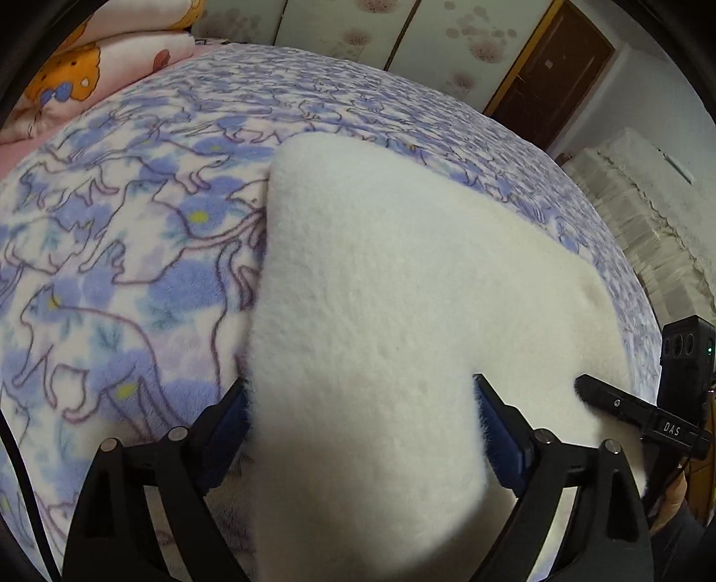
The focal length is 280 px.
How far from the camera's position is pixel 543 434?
0.217 feet

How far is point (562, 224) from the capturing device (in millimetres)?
417

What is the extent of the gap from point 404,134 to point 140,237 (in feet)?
1.280

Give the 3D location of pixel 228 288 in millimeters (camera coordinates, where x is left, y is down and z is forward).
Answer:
(73, -9, 145)

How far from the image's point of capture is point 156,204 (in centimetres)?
15.6

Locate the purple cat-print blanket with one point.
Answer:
[112,251]

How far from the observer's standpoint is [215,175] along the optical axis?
19.1 centimetres

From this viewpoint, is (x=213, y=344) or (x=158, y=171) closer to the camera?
(x=213, y=344)

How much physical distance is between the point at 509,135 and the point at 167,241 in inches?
45.32

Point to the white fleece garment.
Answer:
(403, 278)

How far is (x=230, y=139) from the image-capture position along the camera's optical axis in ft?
0.742

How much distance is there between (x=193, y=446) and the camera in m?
0.062

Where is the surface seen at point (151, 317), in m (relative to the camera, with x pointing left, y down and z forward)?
(0.111, 0.007, 0.119)

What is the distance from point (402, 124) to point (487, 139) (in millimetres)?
372

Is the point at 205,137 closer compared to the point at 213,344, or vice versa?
the point at 213,344

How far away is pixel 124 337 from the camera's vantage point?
0.354ft

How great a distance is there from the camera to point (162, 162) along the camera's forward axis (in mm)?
179

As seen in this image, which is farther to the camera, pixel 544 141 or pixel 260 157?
pixel 544 141

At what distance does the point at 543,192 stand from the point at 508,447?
26.40 inches
